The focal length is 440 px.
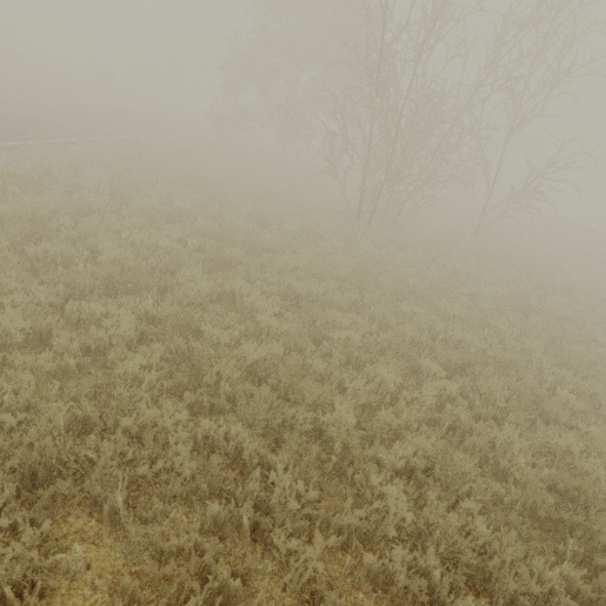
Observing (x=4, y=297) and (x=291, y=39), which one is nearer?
(x=4, y=297)

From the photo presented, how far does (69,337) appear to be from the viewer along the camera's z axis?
633 cm

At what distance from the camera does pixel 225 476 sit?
5060mm

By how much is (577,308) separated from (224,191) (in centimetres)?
1322

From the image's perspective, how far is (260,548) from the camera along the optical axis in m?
4.39

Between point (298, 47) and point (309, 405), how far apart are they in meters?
27.8

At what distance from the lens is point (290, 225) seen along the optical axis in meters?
13.9

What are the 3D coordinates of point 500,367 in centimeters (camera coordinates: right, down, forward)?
(423, 136, 925)

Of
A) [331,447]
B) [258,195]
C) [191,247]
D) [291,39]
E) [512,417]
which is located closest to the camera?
[331,447]

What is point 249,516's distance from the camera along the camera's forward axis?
14.4 feet

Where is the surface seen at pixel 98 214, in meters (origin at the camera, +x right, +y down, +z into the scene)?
(-4.86, -2.17, 10.89)

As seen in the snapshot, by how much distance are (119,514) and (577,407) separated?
7290mm

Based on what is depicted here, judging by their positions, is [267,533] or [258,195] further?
[258,195]

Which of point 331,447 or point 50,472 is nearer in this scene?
point 50,472

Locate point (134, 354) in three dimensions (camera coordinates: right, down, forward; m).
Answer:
(-2.41, 0.71, 6.68)

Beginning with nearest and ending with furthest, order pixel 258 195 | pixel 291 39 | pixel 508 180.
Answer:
pixel 258 195
pixel 291 39
pixel 508 180

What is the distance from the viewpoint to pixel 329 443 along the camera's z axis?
5.51 metres

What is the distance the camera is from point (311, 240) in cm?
1289

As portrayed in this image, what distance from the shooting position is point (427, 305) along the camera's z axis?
9875 mm

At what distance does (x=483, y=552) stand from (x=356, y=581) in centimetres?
163

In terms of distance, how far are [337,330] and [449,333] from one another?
128 inches
